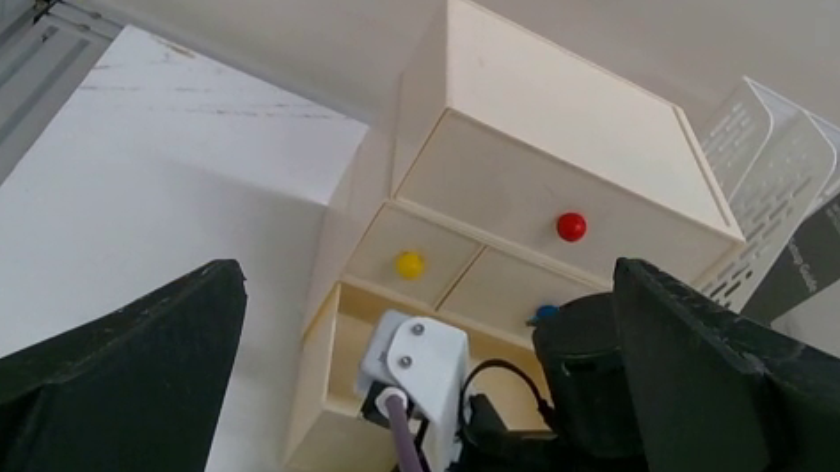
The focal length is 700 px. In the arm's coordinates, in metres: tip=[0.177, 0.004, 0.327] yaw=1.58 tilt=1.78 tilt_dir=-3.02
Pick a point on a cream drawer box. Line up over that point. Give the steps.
Cream drawer box: pixel (519, 135)
Where the gripper would land: below the image
Error right in the image ~ 0.097 m
Error up in the image ~ 0.244 m
Image right, in the arm's axes = (cos(yaw), sin(yaw)) = (cos(1.58), sin(1.58)) = (-0.009, 1.000)
Image up, in the arm's axes = (-sin(yaw), cos(yaw)) = (-1.000, -0.009)
Move = error right * image right + error up * image up = 0.097 * (-0.009, 1.000) + 0.244 * (-1.000, -0.009) = (-0.245, 0.095) m
Target = tip + move = (0.177, 0.004) + (-0.245, 0.095) = (-0.068, 0.099) m
Length of the move = sqrt((-0.245)**2 + 0.095**2) = 0.263 m
Lined up before moving (within 0.02 m)? 0.263 >= 0.02, so no
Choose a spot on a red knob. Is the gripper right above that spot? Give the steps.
Red knob: pixel (570, 224)
Where the gripper would land: below the image
Error right in the image ~ 0.156 m
Error up in the image ~ 0.234 m
Image right, in the arm's axes = (cos(yaw), sin(yaw)) = (cos(1.58), sin(1.58)) = (-0.009, 1.000)
Image up, in the arm's axes = (-sin(yaw), cos(yaw)) = (-1.000, -0.009)
Move = error right * image right + error up * image up = 0.156 * (-0.009, 1.000) + 0.234 * (-1.000, -0.009) = (-0.235, 0.154) m
Target = tip + move = (0.177, 0.004) + (-0.235, 0.154) = (-0.058, 0.158) m
Length of the move = sqrt((-0.235)**2 + 0.154**2) = 0.281 m
Lined up (within 0.02 m)? 0.281 >= 0.02, so no
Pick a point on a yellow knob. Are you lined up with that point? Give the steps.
Yellow knob: pixel (407, 263)
Where the gripper would land: below the image
Error right in the image ~ 0.079 m
Error up in the image ~ 0.235 m
Image right, in the arm's axes = (cos(yaw), sin(yaw)) = (cos(1.58), sin(1.58)) = (-0.009, 1.000)
Image up, in the arm's axes = (-sin(yaw), cos(yaw)) = (-1.000, -0.009)
Move = error right * image right + error up * image up = 0.079 * (-0.009, 1.000) + 0.235 * (-1.000, -0.009) = (-0.236, 0.077) m
Target = tip + move = (0.177, 0.004) + (-0.236, 0.077) = (-0.059, 0.081) m
Length of the move = sqrt((-0.236)**2 + 0.077**2) = 0.248 m
Lined up (within 0.02 m)? 0.248 >= 0.02, so no
